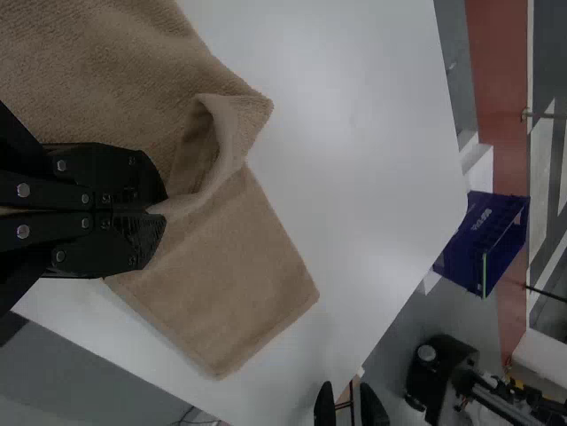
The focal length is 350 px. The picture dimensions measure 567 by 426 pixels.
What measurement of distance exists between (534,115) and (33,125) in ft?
11.93

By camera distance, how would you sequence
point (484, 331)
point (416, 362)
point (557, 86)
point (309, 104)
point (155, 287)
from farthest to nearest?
point (484, 331), point (557, 86), point (416, 362), point (309, 104), point (155, 287)

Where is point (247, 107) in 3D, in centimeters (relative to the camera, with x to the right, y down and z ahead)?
(-3.1, -9.0, 30.7)

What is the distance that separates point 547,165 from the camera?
381.9 centimetres

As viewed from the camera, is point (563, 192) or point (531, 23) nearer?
point (531, 23)

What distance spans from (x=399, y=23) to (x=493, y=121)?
2720 mm

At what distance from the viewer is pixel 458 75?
2134mm

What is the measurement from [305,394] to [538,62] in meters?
3.52

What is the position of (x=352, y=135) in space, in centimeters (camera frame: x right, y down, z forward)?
(9.0, -9.7, 45.4)

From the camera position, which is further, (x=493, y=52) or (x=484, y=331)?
(x=484, y=331)

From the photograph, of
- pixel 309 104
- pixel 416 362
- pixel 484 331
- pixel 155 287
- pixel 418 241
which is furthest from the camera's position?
pixel 484 331

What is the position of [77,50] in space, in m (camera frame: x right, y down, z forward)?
(-0.145, -0.113, 0.244)

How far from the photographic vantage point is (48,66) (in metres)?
0.24

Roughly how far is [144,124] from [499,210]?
2161mm

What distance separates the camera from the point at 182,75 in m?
0.28

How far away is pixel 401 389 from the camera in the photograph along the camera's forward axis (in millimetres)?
2962

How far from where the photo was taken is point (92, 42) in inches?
9.70

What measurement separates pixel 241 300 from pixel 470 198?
215.9 centimetres

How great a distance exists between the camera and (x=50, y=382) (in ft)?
3.57

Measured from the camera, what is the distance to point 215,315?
38.6 centimetres

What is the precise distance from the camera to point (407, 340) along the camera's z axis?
2.74 m

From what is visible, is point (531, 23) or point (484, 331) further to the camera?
point (484, 331)

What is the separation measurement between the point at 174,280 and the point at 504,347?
5.82 metres
